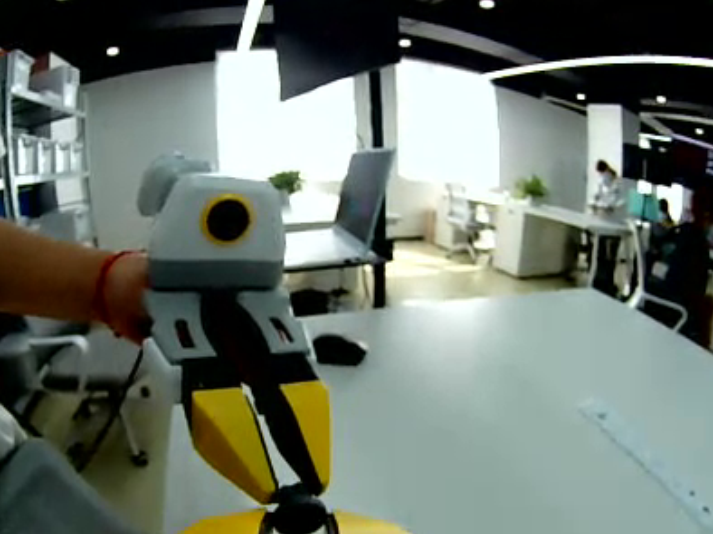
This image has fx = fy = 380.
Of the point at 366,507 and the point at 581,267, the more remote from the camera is the point at 581,267.
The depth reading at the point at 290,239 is one hundred four centimetres.
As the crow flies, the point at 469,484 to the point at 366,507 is twelve centimetres.
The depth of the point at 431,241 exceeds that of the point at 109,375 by four hundred twelve centimetres.
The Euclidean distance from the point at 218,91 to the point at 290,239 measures three hundred fifty-six centimetres.
